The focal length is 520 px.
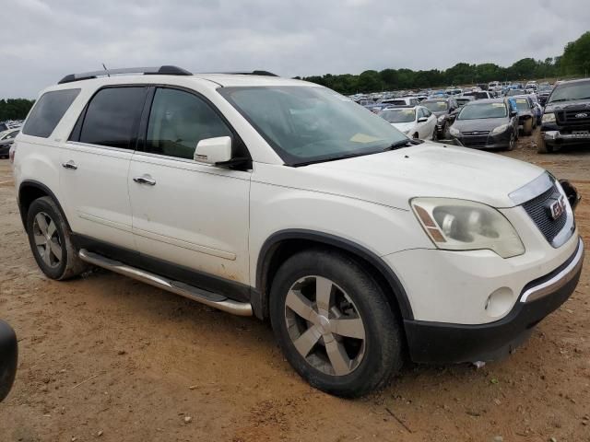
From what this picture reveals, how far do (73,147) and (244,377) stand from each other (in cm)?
250

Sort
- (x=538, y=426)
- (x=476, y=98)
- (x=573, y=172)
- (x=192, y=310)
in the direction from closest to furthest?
(x=538, y=426)
(x=192, y=310)
(x=573, y=172)
(x=476, y=98)

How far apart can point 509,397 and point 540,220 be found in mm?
1015

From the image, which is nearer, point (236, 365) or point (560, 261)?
point (560, 261)

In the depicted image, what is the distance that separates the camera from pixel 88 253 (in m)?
4.52

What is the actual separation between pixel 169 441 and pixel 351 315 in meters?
1.15

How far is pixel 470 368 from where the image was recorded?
10.6ft

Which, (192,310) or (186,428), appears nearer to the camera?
(186,428)

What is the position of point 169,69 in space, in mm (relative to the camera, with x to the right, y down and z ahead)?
(-927, -1117, 3830)

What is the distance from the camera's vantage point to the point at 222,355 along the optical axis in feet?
11.6

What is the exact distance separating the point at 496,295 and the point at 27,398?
273 cm

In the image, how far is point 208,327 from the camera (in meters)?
3.97

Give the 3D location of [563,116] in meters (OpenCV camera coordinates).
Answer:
(6.68, -2.60, 12.91)

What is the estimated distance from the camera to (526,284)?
257 centimetres

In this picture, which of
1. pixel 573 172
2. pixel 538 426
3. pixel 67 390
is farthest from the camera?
pixel 573 172

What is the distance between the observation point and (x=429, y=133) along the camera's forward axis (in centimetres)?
1616

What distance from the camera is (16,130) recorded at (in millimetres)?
28625

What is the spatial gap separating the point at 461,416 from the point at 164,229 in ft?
7.26

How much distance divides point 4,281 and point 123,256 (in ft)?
6.37

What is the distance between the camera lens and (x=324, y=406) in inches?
114

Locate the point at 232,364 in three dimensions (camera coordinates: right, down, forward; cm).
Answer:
(-41, 94, 342)

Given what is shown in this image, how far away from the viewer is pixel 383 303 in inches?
105

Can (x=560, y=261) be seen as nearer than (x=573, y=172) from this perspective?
Yes
